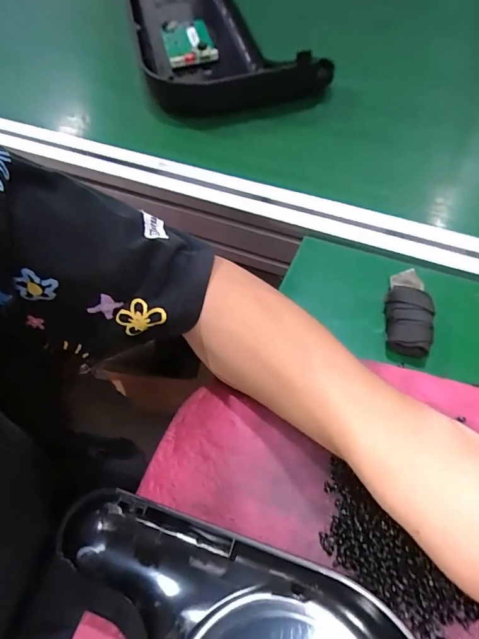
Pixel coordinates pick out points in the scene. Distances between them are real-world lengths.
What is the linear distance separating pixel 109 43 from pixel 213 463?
2.136ft

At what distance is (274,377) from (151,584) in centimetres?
12.9

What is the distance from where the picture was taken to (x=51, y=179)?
271mm

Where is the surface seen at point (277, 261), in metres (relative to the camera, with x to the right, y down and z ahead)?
(0.039, -0.061, 0.446)

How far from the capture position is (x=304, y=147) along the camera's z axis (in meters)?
0.47

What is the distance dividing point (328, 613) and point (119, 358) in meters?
0.75

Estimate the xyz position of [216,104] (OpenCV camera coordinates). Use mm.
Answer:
(-27, -253, 500)

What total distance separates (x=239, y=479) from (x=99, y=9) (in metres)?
0.70

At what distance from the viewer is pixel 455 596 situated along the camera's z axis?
222 millimetres

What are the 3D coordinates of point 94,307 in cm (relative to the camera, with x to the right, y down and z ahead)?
(-9.8, -0.8, 28.8)

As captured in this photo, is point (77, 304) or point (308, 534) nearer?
point (308, 534)

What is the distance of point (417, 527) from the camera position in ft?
0.57

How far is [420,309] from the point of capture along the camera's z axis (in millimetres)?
306

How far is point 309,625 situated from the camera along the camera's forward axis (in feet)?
0.71

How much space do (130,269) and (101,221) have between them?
0.04 meters

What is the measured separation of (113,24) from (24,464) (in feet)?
2.05

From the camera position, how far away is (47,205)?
25.7 cm

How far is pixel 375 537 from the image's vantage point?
0.772ft

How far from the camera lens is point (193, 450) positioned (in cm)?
27.8

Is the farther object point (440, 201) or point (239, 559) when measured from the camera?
point (440, 201)

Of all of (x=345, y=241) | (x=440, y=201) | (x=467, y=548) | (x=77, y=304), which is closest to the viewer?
(x=467, y=548)

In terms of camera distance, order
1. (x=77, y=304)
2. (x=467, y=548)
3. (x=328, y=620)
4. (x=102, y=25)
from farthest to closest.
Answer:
(x=102, y=25), (x=77, y=304), (x=328, y=620), (x=467, y=548)

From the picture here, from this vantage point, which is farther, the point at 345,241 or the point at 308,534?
the point at 345,241
